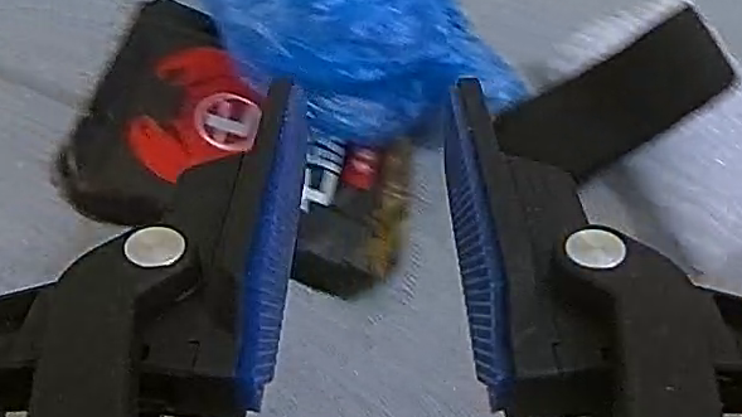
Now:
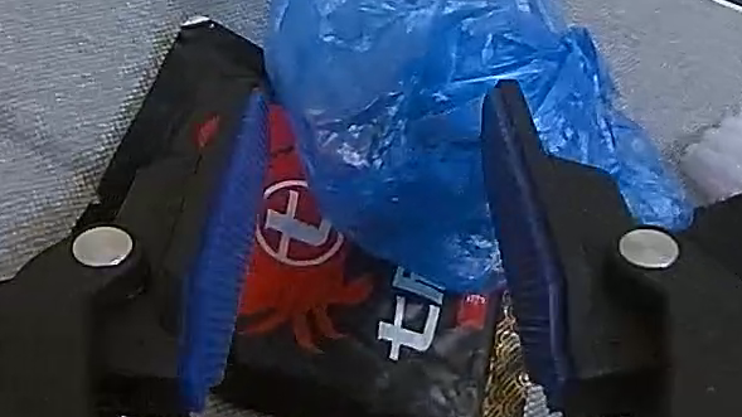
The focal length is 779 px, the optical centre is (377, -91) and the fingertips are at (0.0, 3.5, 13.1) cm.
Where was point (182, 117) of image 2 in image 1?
[144, 73]
